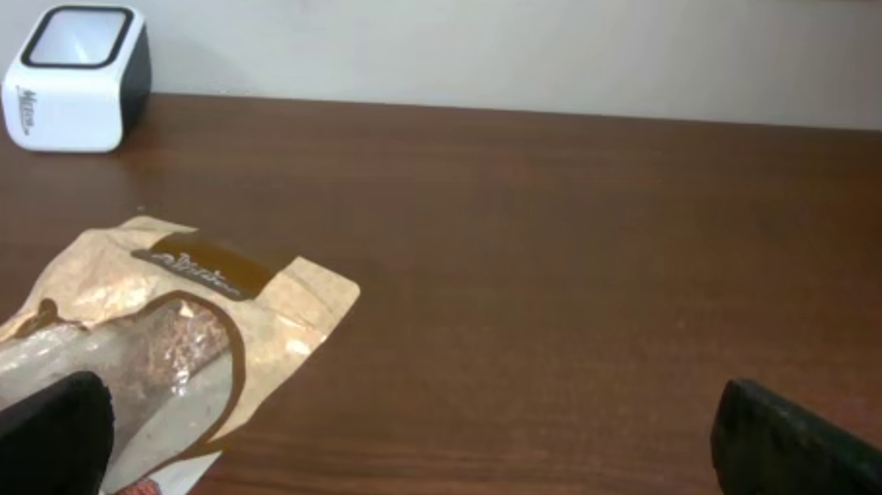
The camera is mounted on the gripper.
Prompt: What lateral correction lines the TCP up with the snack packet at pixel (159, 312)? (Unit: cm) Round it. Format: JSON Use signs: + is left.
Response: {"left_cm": 12}

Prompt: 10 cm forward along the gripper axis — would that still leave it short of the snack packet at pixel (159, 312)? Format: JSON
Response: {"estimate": true}

